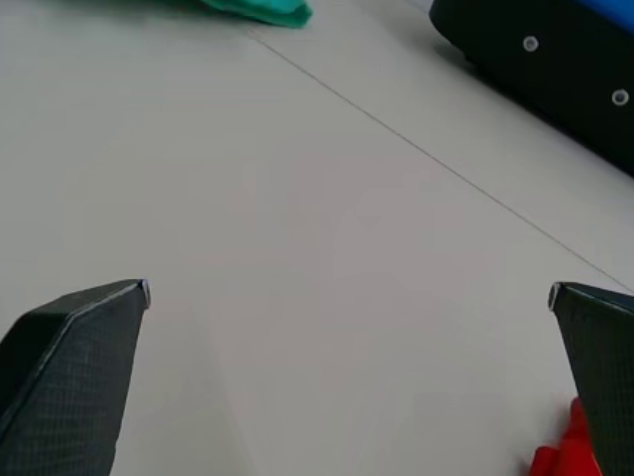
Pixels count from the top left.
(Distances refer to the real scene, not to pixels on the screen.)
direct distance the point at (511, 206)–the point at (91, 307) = 326 mm.
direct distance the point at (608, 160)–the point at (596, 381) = 479 mm.
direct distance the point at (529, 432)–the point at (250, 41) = 338 mm.
